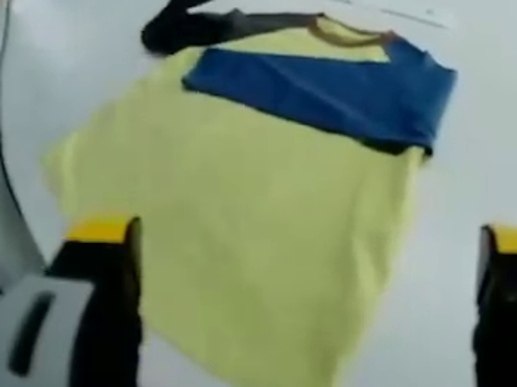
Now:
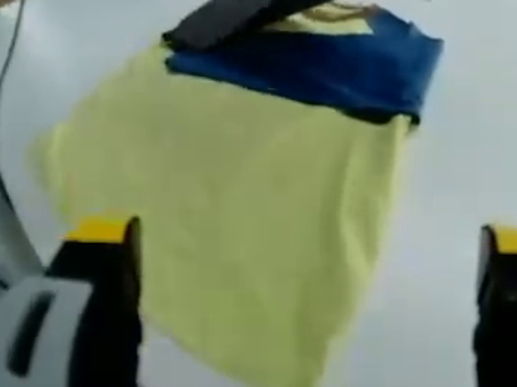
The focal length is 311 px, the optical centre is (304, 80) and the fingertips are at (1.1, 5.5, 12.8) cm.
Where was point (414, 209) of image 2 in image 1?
[424, 239]
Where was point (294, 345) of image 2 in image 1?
[304, 361]
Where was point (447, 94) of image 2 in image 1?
[459, 124]
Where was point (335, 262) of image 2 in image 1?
[346, 285]
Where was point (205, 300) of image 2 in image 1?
[215, 316]
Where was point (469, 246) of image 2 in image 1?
[470, 251]
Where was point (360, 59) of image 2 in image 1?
[375, 87]
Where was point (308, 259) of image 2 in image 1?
[319, 282]
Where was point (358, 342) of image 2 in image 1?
[367, 362]
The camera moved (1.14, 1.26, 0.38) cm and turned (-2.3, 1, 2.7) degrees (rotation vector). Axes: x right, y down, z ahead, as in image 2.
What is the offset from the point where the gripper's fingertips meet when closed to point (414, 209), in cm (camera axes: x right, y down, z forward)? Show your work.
Same point in image 1: (424, 239)
Lens distortion: too large to triangulate
Estimated depth ≈ 20.3 cm
Right of the camera ≈ 8.0 cm
Down from the camera ≈ 9.5 cm
From the fingertips = (right, down, depth) - fingertips = (8.0, 9.5, 20.3) - (1.1, 5.5, 12.8) = (6.9, 4.0, 7.5) cm
Between the fingers? no
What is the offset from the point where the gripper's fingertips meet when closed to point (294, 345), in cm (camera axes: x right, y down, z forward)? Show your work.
Same point in image 1: (304, 361)
Lens distortion: too large to triangulate
Estimated depth ≈ 13.6 cm
Right of the camera ≈ -0.6 cm
Down from the camera ≈ 15.9 cm
From the fingertips = (right, down, depth) - fingertips = (-0.6, 15.9, 13.6) - (1.1, 5.5, 12.8) = (-1.7, 10.4, 0.8) cm
Between the fingers? no
